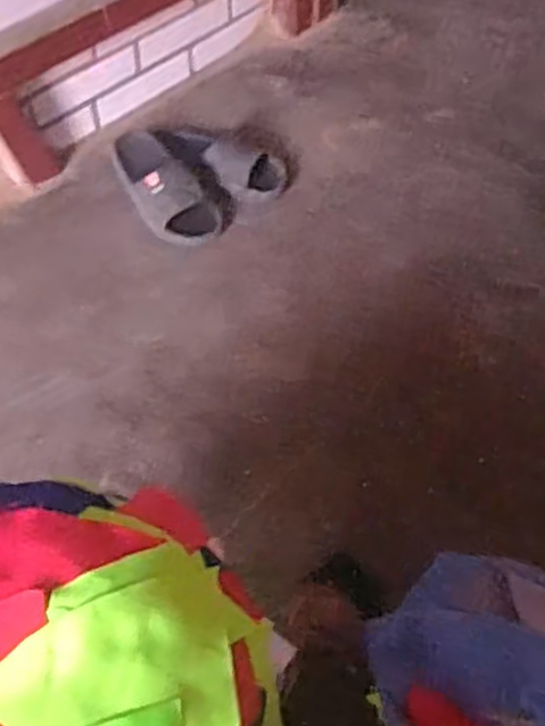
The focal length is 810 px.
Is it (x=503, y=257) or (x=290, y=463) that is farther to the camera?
(x=503, y=257)

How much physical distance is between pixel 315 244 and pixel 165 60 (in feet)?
1.621

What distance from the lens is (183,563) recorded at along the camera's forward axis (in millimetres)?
558

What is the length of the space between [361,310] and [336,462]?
261mm

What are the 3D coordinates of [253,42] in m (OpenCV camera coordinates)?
(-0.043, -0.654, 1.654)

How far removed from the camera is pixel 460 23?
5.362ft

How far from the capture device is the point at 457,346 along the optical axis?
1.202 m

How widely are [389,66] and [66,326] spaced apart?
84.8cm

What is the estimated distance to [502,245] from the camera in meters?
1.332

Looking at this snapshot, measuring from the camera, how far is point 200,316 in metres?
1.261

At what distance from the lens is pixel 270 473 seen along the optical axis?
3.749 ft

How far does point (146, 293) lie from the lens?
128.1 cm

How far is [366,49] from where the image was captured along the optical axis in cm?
165.3

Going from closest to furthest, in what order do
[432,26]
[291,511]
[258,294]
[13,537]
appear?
[13,537] → [291,511] → [258,294] → [432,26]

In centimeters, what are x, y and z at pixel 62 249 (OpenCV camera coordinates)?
(-35.2, -18.8, 132.7)

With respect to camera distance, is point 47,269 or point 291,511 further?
point 47,269

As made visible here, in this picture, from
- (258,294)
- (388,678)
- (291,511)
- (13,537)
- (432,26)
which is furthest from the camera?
(432,26)

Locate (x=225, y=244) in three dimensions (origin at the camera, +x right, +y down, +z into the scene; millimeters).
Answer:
(-81, -199, 1353)

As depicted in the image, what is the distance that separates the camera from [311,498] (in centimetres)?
111.9

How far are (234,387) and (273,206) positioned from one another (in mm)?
370

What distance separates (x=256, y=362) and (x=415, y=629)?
1.520 feet

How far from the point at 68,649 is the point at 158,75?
127.3 cm

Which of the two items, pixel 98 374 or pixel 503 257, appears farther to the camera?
pixel 503 257
